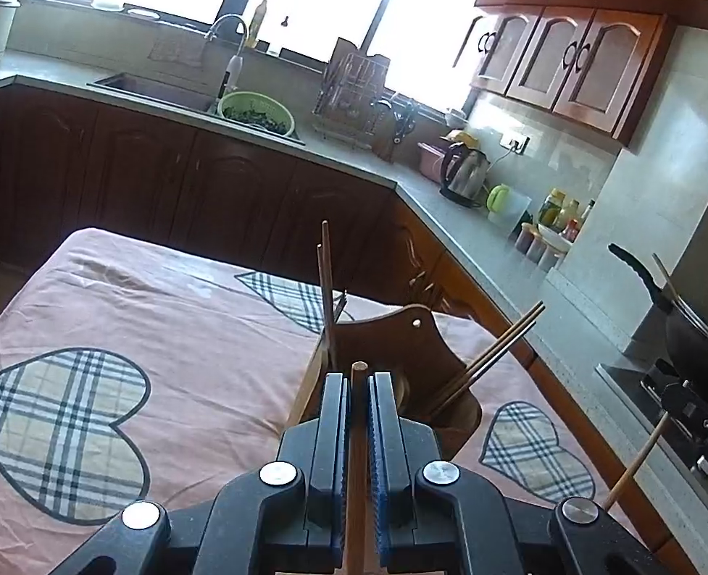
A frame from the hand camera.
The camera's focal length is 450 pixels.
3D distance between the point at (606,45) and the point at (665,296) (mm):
814
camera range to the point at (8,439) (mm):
279
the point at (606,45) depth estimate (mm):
1089
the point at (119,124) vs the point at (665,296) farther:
point at (119,124)
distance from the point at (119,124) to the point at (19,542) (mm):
1351
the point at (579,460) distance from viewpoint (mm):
584
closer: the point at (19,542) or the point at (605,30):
point at (19,542)
